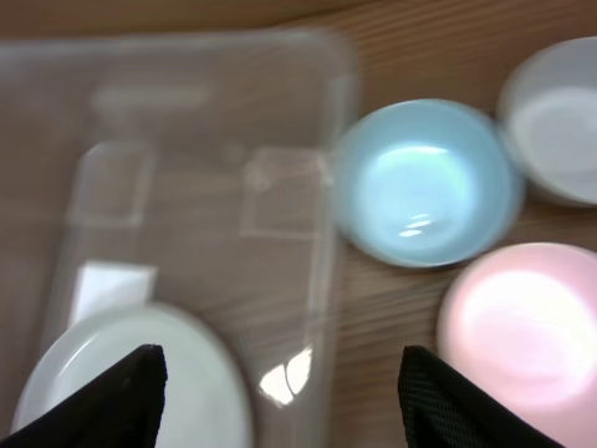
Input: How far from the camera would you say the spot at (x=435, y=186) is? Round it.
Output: Approximately 0.32 m
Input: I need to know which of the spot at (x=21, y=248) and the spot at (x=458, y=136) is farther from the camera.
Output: The spot at (x=21, y=248)
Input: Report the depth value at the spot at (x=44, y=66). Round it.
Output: Approximately 0.26 m
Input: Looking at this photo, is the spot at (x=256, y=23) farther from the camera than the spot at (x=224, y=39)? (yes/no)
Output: Yes
